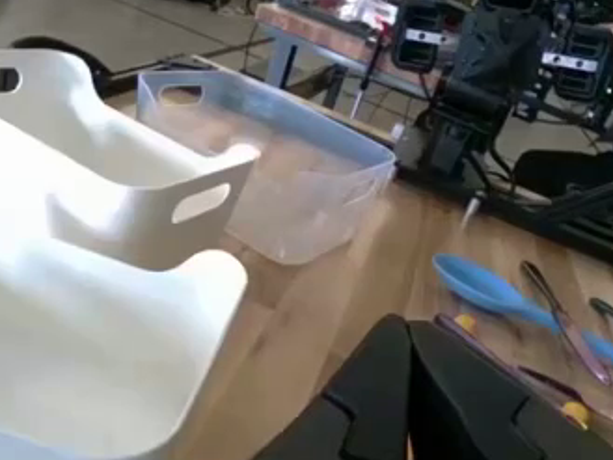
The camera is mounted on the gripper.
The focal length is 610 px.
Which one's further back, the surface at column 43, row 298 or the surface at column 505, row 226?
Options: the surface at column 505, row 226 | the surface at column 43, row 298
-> the surface at column 505, row 226
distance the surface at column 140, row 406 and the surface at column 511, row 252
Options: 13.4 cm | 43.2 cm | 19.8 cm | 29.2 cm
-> 43.2 cm
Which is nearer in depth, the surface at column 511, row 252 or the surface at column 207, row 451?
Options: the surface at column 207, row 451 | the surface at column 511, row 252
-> the surface at column 207, row 451
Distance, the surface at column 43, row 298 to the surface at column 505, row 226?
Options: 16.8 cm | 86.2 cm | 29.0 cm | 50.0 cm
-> 50.0 cm
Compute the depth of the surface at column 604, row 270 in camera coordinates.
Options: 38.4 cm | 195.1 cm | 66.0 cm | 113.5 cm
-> 66.0 cm
